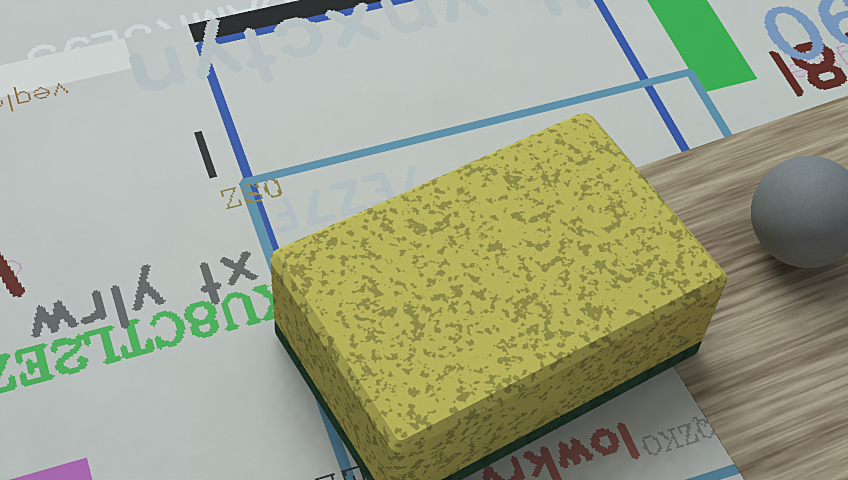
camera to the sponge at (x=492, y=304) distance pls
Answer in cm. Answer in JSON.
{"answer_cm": 34.7}
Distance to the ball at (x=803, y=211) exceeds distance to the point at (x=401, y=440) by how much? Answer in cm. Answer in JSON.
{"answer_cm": 5.6}
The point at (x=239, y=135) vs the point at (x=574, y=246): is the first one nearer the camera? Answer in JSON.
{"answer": false}
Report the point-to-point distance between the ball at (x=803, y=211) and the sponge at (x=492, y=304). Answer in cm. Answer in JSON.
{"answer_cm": 9.5}
